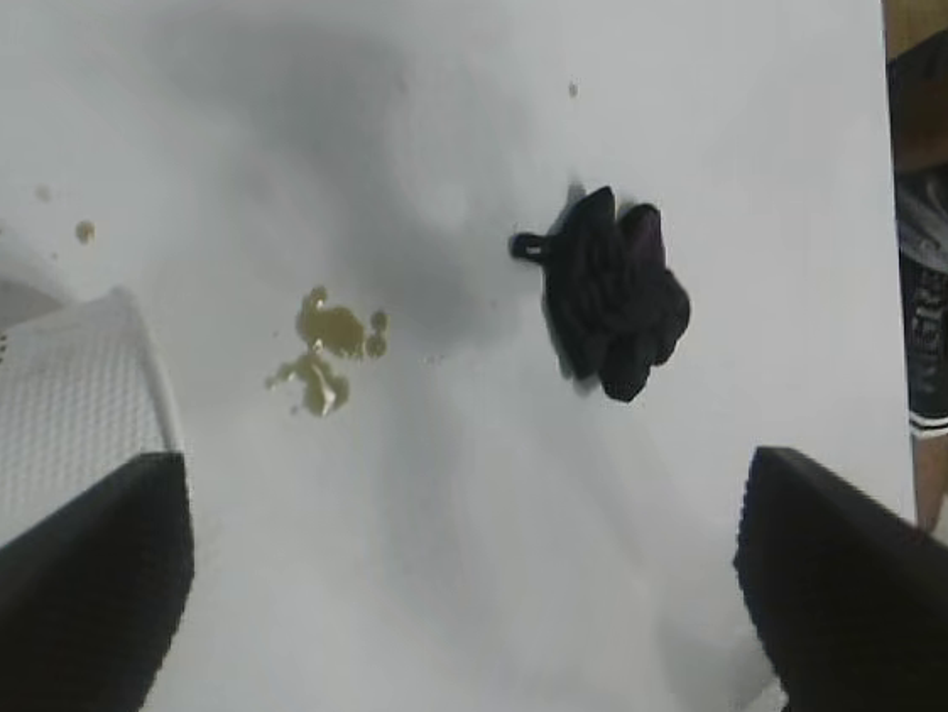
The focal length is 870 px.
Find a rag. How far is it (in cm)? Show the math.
Location: (614, 293)
Endpoints: (572, 203), (648, 377)
Size in the image = sqrt((648 - 572)^2 + (377 - 203)^2) = 190 px
Real size: about 10.8 cm
Depth = focal length * real size / size in the image = 870 * 10.8 / 190 = 49.5 cm
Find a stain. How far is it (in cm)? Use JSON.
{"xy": [332, 325], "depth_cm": 40.0}
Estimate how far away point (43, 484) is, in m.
0.23
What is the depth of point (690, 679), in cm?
58.9
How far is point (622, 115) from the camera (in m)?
0.52
